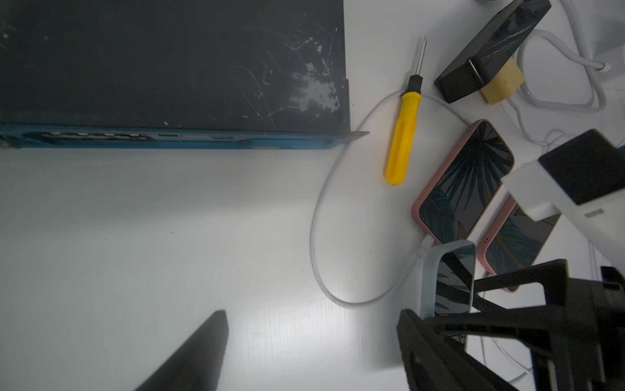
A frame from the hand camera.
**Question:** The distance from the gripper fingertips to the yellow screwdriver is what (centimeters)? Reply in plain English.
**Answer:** The yellow screwdriver is 22.2 centimetres away.

